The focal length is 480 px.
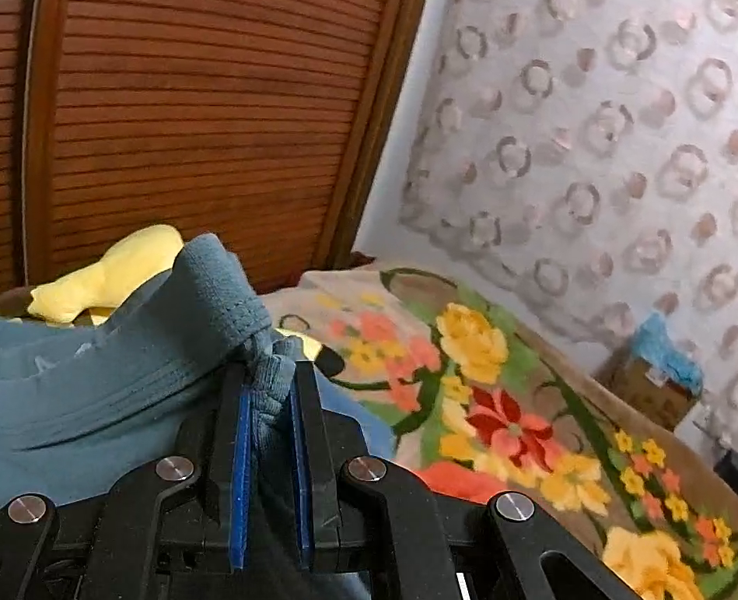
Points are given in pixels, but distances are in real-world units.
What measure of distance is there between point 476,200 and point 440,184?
0.139 m

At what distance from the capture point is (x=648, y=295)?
1381 millimetres

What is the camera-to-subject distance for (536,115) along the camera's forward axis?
1.465 m

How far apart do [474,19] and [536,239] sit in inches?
29.21

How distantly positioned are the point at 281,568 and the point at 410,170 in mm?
1713

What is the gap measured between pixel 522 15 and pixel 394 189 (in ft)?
2.490

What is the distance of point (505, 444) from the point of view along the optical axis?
0.770 metres

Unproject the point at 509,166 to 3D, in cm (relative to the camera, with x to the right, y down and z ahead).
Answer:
(46.0, -41.0, 154.8)

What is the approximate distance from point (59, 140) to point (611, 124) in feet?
4.675

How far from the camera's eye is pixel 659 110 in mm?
1256

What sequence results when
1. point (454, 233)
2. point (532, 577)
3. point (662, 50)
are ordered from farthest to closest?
point (454, 233) > point (662, 50) > point (532, 577)

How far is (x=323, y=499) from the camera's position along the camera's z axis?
2.99 inches

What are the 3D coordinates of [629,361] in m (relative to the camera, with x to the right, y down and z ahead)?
(0.819, 0.194, 1.433)

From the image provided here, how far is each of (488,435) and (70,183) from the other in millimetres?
780

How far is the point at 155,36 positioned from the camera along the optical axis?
2.291 feet

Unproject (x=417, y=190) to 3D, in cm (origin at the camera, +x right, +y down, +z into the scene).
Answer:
(17.5, -37.2, 173.0)

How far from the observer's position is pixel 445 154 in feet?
5.424

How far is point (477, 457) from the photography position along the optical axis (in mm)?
727

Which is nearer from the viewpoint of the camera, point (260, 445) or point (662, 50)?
point (260, 445)

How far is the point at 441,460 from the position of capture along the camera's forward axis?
2.271 feet

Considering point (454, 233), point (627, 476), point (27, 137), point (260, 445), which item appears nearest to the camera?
point (260, 445)

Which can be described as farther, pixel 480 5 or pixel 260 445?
pixel 480 5

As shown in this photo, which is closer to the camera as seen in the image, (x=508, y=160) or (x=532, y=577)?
(x=532, y=577)
